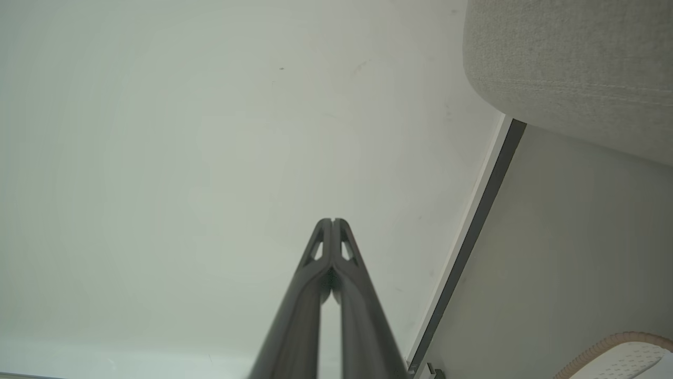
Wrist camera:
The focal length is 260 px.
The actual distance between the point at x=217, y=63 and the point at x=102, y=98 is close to 252 mm.
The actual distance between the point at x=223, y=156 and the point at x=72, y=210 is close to 416 mm.
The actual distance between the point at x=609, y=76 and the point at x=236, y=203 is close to 645 mm.
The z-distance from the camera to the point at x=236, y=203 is 632 mm.
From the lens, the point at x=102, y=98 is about 503 mm away.
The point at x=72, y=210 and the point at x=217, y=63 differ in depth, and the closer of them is the point at x=217, y=63.
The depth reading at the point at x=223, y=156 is 578 mm.
